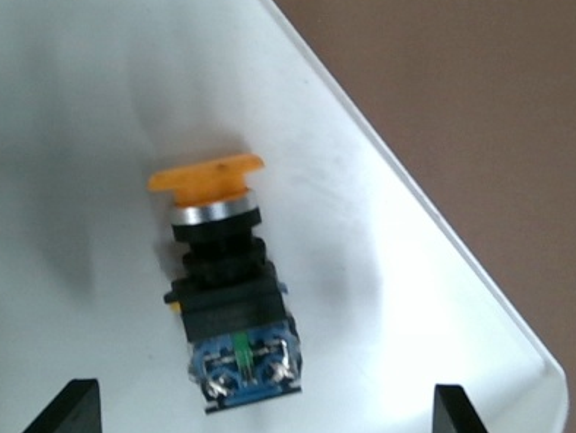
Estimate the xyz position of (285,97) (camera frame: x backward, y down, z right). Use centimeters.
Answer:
(-20.7, -4.4, -0.1)

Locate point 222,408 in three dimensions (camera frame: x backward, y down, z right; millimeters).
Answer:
(-194, 65, -22)

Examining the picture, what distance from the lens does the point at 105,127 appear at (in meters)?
0.204

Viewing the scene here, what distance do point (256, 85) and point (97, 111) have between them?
0.058 meters

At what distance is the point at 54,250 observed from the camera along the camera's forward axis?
8.19 inches

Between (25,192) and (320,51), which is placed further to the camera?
(320,51)

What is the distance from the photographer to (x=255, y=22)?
205 mm

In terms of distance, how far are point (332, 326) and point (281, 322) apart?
0.031m

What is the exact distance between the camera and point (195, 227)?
186 mm

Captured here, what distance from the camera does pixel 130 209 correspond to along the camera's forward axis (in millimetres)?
207

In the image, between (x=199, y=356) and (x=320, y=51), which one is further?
(x=320, y=51)

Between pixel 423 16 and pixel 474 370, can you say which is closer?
pixel 474 370

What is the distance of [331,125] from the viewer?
208 millimetres

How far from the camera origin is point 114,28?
0.656 feet

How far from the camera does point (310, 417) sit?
8.51 inches

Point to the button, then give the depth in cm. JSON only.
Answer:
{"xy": [222, 285], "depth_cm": 19.0}

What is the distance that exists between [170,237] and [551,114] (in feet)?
1.057

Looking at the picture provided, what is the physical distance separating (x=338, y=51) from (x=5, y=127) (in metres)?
0.262
